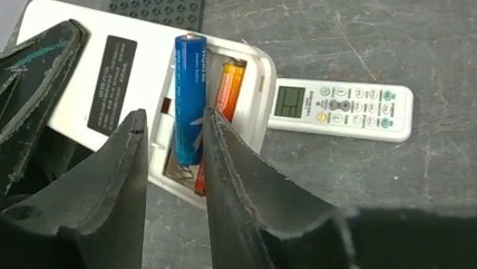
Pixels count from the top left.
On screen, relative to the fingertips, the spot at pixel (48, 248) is lower.
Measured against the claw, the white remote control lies right.
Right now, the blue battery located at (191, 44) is 2.4 centimetres from the gripper tips.
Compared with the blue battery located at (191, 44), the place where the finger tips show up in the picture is lower.
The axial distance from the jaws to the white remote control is 15.8 centimetres.
